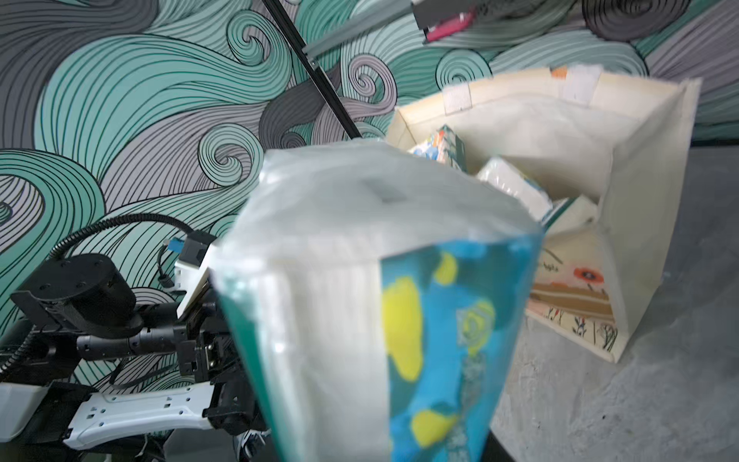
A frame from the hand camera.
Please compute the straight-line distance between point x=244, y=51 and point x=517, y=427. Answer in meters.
0.958m.
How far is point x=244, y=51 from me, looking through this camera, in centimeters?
70.1cm.
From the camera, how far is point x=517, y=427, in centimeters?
35.8cm.
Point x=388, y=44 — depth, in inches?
26.3in.
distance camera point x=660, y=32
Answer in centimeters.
41.7cm.
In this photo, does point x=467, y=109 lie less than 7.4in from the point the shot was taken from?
No.
